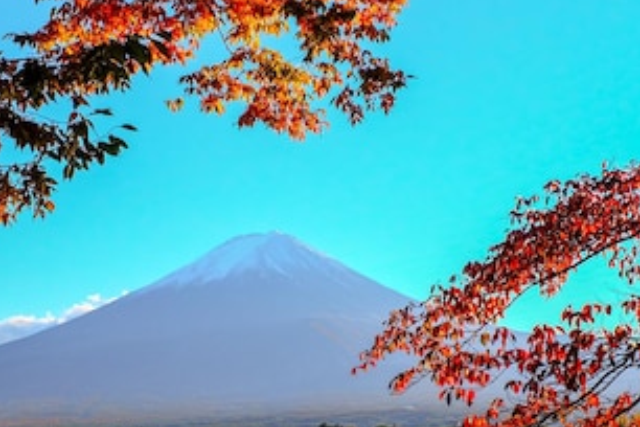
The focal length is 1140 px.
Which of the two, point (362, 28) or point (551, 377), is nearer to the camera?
point (551, 377)

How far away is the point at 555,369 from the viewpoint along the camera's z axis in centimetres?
615

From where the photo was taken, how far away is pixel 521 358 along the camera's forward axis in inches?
251

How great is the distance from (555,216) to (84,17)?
4.22 meters

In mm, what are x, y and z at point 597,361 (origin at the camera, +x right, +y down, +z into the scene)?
(1466, 783, 6089)

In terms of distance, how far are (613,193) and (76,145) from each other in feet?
9.47

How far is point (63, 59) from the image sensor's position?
5.95 metres

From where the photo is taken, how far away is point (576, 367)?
607 centimetres

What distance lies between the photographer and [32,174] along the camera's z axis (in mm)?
6661

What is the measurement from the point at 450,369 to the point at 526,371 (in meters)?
0.48

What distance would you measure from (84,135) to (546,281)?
2.69m

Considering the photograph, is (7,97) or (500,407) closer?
(7,97)

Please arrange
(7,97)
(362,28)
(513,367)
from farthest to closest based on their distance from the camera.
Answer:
(362,28) > (513,367) > (7,97)

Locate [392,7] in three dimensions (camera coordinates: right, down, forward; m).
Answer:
(0.52, -1.48, 8.40)

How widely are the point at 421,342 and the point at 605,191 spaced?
1.31 meters

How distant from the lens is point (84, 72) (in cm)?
494

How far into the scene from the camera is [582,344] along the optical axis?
20.0 ft

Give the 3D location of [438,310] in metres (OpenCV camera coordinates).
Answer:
(0.67, 0.55, 6.46)

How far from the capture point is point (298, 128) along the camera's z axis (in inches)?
362

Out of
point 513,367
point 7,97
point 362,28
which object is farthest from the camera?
point 362,28

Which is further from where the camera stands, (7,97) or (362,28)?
(362,28)

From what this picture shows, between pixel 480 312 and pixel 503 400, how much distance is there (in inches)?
23.4

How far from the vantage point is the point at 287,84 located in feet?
29.7
